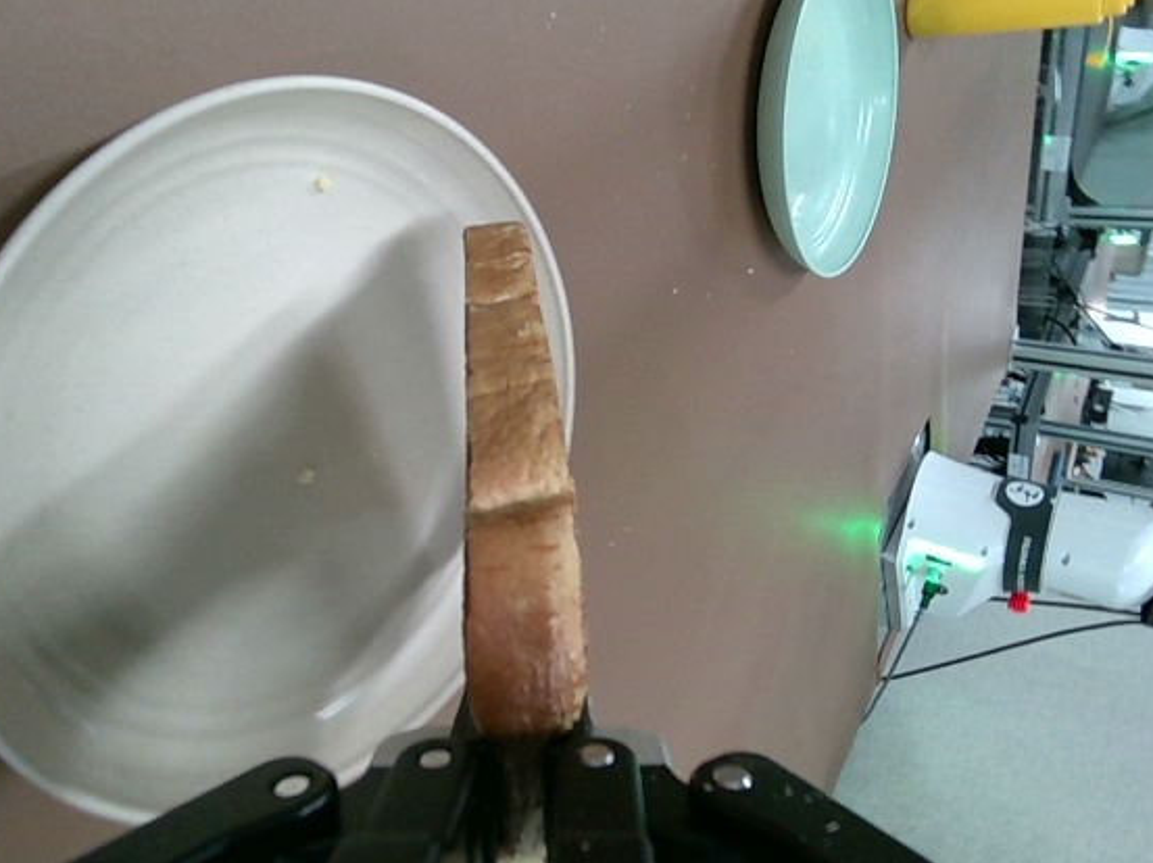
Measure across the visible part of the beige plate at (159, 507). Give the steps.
Actual span ≈ 19.3 cm
Opposite edges: (77, 808), (389, 91)
Apparent span = √((389 - 77)² + (808 - 91)²) = 782 px
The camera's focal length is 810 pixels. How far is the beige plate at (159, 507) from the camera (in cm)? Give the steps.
Depth = focal length × actual span / apparent span = 810 × 19.3 / 782 = 20.0 cm
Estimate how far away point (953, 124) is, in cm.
86.0
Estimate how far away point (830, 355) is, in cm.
63.6
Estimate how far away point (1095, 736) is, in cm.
95.7
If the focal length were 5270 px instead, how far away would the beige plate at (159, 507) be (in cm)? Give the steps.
Depth = focal length × actual span / apparent span = 5270 × 19.3 / 782 = 130.1 cm
